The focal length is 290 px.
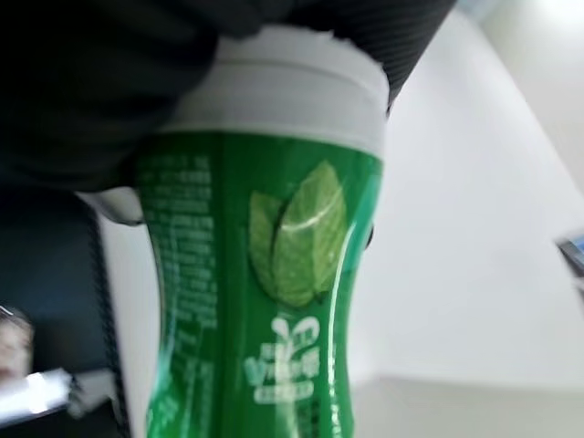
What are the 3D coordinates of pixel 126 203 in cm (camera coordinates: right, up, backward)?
(-4.1, 0.8, -7.8)

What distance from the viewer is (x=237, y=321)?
5.7 cm

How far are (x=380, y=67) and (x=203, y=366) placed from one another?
0.08m

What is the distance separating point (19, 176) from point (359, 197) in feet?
0.23

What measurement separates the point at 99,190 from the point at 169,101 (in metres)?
0.03

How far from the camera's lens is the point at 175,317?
62mm

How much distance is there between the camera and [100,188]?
67mm

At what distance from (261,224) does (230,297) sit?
16 mm

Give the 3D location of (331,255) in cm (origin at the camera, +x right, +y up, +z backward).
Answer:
(1.1, -0.5, -6.0)

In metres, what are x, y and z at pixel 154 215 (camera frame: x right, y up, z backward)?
(-0.027, 0.004, -0.063)

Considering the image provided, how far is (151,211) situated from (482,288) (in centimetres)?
110.9

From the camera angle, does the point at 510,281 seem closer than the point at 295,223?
No

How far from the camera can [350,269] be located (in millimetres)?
65

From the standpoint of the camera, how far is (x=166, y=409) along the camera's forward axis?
0.06 meters

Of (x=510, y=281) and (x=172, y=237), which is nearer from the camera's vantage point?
(x=172, y=237)

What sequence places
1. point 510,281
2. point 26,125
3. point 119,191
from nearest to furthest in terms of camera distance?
point 26,125, point 119,191, point 510,281

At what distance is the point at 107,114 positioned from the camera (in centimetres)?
5.0

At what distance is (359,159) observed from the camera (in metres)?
0.06

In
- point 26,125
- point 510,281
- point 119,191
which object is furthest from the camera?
point 510,281

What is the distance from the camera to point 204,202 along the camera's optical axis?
56 millimetres

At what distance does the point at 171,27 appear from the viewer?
4.5 centimetres

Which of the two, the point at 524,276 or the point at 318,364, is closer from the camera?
the point at 318,364

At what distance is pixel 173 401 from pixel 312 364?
0.101ft
